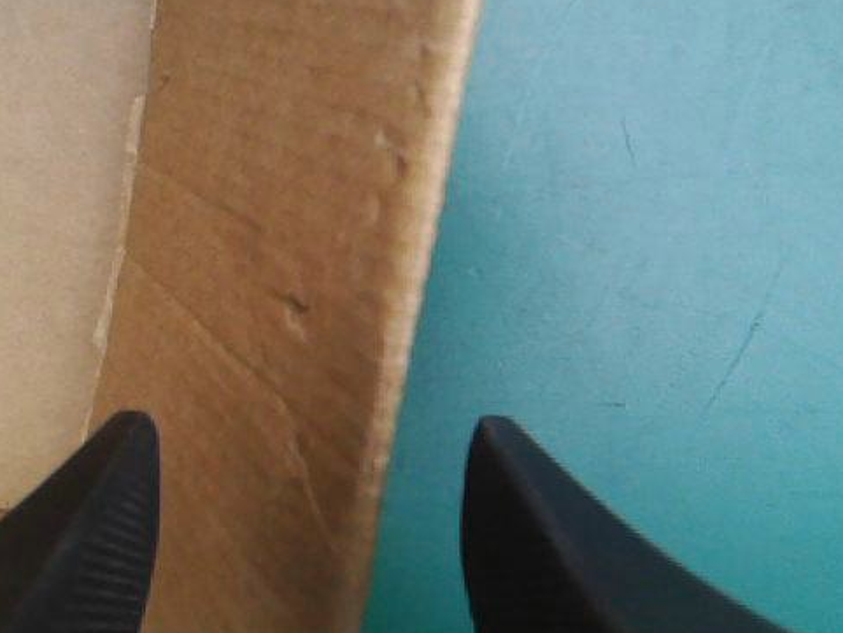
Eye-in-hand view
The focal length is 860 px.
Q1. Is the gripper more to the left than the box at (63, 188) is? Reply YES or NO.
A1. NO

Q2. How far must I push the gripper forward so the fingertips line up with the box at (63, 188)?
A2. 0.100 meters

